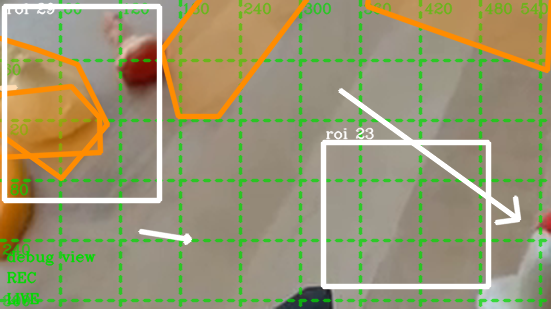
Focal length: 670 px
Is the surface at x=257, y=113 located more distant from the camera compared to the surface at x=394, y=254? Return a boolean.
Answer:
True
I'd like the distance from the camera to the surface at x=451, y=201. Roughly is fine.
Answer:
25 cm
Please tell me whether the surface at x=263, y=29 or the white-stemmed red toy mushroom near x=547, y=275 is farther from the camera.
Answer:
The surface at x=263, y=29
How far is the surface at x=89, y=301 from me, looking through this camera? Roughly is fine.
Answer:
25 cm
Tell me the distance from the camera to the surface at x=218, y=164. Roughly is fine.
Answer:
29 cm
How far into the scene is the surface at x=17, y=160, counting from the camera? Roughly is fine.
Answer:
29 cm
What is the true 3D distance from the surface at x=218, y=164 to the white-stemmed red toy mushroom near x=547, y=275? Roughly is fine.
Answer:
15 cm
